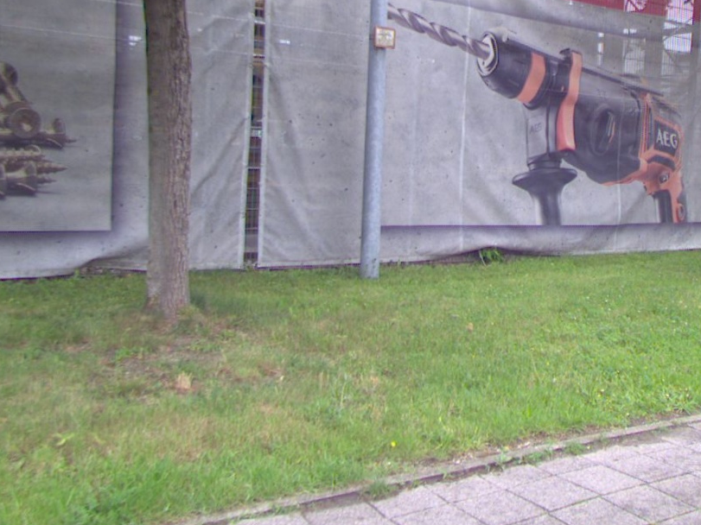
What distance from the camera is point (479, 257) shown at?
10.5 m

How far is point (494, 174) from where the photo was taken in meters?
10.4

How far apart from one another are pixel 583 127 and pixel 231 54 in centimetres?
491

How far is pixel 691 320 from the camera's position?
7.11m

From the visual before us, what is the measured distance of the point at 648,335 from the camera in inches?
258

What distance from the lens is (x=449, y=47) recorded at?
988cm

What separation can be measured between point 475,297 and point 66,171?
386 centimetres

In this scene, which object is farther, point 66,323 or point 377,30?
point 377,30

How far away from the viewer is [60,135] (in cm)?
802

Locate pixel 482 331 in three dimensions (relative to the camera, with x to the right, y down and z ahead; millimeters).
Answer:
(1018, 507, 6530)

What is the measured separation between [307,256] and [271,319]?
2.92m

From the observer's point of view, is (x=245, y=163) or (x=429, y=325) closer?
(x=429, y=325)

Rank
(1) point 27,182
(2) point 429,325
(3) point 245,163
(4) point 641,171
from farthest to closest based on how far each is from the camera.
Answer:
(4) point 641,171 → (3) point 245,163 → (1) point 27,182 → (2) point 429,325

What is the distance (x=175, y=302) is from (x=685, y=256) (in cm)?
725

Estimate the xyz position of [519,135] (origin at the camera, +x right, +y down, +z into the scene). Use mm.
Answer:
(2135, -1529, 10536)

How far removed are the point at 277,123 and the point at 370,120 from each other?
973 millimetres

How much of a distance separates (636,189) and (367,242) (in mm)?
4680

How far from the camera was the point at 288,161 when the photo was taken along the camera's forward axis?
29.8 ft

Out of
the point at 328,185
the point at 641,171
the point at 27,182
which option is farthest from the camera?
the point at 641,171

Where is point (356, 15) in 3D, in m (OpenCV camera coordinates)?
(0.08, -2.59, 9.24)

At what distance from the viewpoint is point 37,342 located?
18.7ft

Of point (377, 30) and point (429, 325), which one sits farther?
point (377, 30)

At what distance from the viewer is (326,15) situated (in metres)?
9.08
